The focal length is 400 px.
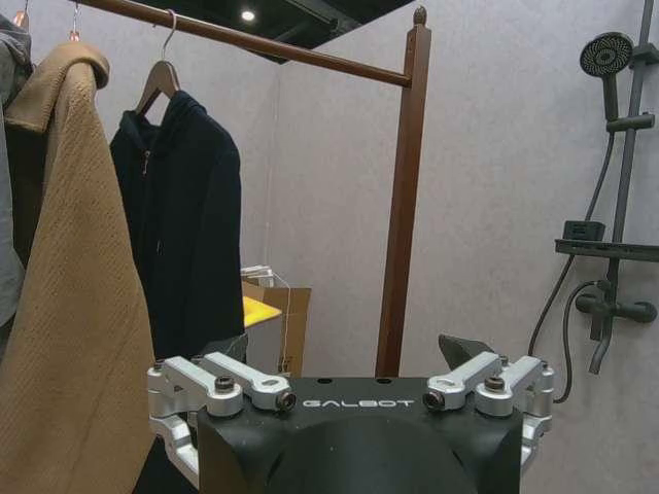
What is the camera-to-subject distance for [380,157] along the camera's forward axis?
1.902 metres

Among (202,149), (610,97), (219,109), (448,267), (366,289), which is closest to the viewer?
(202,149)

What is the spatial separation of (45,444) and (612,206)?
140.7 cm

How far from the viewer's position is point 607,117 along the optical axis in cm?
113.7

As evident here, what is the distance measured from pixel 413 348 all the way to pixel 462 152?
82.3cm

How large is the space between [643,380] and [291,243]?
1.747 metres

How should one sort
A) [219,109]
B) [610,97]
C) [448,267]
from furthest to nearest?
[219,109] > [448,267] > [610,97]

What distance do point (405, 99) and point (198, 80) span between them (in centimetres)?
178.3

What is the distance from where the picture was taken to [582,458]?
120.3cm

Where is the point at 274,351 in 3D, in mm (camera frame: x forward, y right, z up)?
(1698, -212, -429)

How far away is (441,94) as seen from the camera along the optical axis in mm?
1655

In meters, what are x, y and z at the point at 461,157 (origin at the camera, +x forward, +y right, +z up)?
(1.568, 0.535, 0.359)

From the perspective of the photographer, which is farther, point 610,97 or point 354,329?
point 354,329

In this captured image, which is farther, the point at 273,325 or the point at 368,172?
the point at 368,172

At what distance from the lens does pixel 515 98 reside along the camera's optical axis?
4.648ft

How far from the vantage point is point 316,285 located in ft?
7.291

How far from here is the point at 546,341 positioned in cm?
129.5

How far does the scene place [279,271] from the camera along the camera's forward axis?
8.206 feet

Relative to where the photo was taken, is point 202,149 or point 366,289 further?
point 366,289

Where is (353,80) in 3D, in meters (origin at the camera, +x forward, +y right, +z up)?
(2.036, 0.147, 0.858)

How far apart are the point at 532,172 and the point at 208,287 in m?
1.230

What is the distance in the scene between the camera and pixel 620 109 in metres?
1.163

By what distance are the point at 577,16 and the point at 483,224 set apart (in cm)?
72.0
